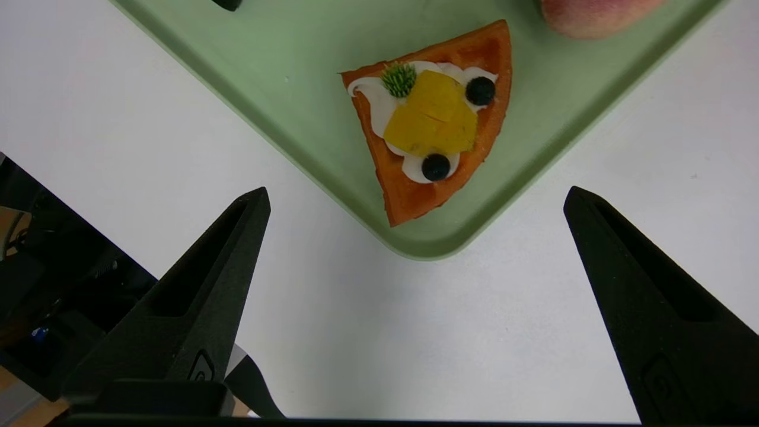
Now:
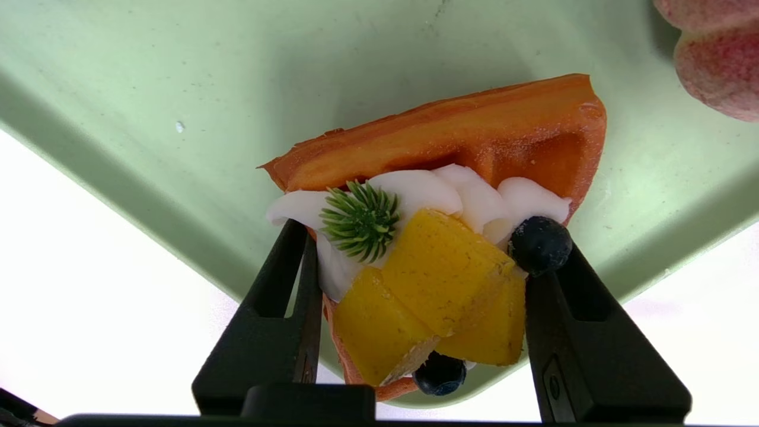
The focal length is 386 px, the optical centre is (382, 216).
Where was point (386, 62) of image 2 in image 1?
[398, 34]
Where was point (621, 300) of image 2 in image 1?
[552, 168]
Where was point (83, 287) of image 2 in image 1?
[219, 190]
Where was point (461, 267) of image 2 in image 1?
[433, 104]
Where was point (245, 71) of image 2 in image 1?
[324, 45]
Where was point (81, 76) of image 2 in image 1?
[238, 55]
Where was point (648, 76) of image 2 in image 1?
[543, 29]
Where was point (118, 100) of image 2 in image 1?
[255, 67]
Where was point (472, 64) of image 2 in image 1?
[445, 31]
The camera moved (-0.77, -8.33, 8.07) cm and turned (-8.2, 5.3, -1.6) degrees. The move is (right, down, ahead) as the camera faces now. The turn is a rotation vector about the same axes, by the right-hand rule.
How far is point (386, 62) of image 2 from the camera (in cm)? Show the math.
Same point in image 1: (398, 34)
Lens distortion: small
Without the rotation = (398, 34) rotated by (8.2, -5.3, 1.6) degrees = (368, -39)
Disparity in y = -39 − 62 = -101 px
Pixels from centre = -39 − 216 = -255 px
Depth = (focal length × move down − pixels from centre × move ahead) / disparity = (386 × (-8.33) − (-255) × 8.07) / (-101) = (-3215.38 − (-2057.85)) / (-101) = -1157.53 / (-101) = 11.5 cm
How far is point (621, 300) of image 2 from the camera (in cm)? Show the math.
Same point in image 1: (552, 168)
Lens distortion: small
Without the rotation = (552, 168) rotated by (8.2, -5.3, 1.6) degrees = (517, 118)
Disparity in y = 118 − 300 = -182 px
Pixels from centre = 118 − 216 = -98 px
Depth = (focal length × move down − pixels from centre × move ahead) / disparity = (386 × (-8.33) − (-98) × 8.07) / (-182) = (-3215.38 − (-790.86)) / (-182) = -2424.52 / (-182) = 13.3 cm
